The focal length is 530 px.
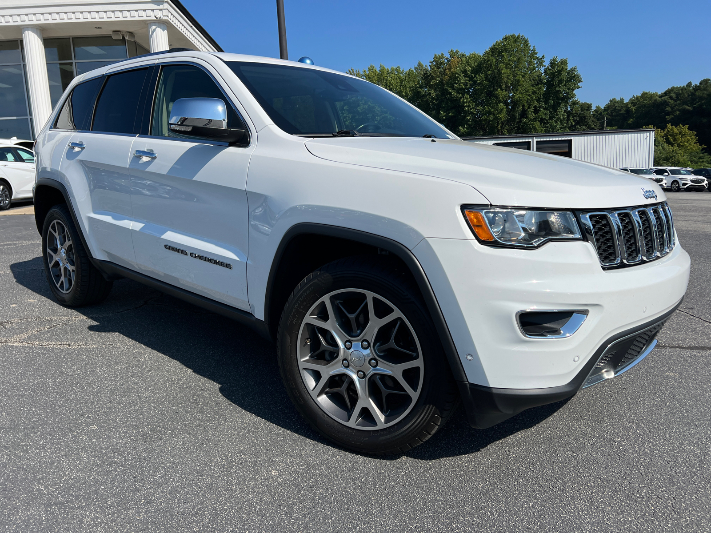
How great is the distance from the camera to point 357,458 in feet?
7.63

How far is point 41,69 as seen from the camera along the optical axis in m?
19.2

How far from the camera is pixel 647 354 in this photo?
238 centimetres

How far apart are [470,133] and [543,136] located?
745 inches

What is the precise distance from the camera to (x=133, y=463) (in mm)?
2260

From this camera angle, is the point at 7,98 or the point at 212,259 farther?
the point at 7,98

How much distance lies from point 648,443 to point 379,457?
123 centimetres

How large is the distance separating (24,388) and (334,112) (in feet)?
7.75

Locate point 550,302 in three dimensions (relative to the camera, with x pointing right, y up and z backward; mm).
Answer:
(684, -125, -1846)

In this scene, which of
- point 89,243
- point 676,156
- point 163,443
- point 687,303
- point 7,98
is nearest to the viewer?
point 163,443

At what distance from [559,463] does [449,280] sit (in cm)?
101

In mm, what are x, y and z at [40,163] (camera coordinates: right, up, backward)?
(-2624, 861, -4395)

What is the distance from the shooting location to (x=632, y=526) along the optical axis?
1.87 metres

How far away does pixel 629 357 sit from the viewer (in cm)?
223

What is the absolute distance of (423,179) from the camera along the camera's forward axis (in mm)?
1992

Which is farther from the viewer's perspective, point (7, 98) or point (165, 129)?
point (7, 98)

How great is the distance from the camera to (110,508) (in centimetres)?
198

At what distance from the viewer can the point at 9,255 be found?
684cm

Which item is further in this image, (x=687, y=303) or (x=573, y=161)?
(x=687, y=303)

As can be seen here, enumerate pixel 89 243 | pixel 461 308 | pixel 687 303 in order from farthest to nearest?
pixel 687 303 → pixel 89 243 → pixel 461 308

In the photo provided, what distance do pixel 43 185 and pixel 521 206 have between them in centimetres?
403

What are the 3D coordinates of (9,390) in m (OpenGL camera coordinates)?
(-1.94, -0.69, -2.96)

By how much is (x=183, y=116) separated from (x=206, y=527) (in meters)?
1.85
